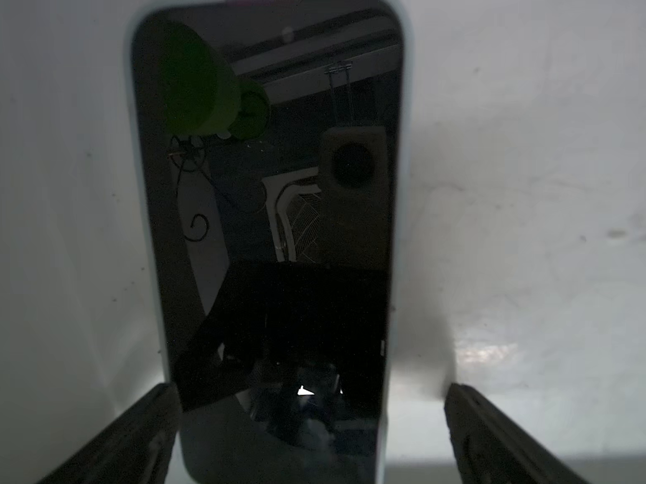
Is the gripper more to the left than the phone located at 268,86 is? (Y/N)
N.
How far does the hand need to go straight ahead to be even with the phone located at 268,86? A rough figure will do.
About 1 in along the axis.
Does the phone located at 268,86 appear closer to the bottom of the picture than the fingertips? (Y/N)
N.
